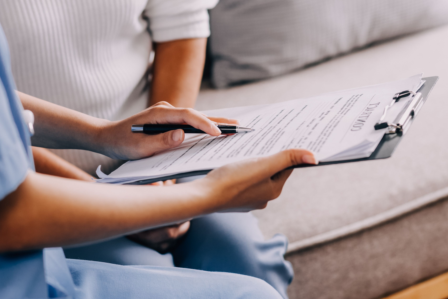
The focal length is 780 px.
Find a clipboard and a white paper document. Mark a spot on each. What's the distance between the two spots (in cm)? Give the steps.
Clipboard: at (383, 146), depth: about 71.5 cm
White paper document: at (281, 132), depth: about 81.7 cm
Offset across the image: about 8.4 cm
Depth offset = 81.7 - 71.5 = 10.2 cm
Straight-line distance = sqrt(offset across the image^2 + depth offset^2) = sqrt(8.4^2 + 10.2^2) = 13.2 cm
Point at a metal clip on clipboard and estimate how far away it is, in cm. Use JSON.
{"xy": [404, 113], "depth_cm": 76.3}
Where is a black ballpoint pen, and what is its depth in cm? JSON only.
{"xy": [186, 129], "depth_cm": 87.8}
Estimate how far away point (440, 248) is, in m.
1.193
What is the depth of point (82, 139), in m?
0.969
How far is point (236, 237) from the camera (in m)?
0.983
